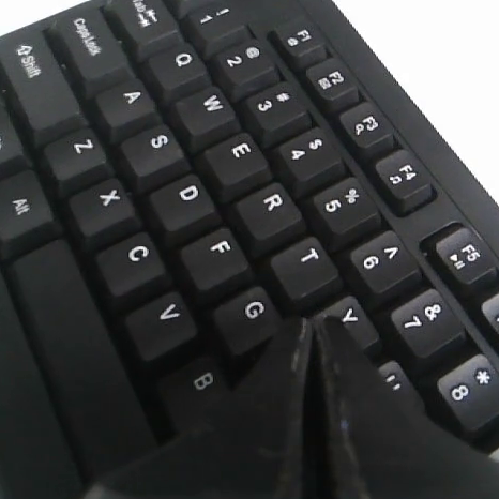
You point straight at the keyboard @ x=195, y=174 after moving 3.2 cm left and 3.8 cm up.
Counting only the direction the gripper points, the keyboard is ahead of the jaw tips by 4.7 cm.
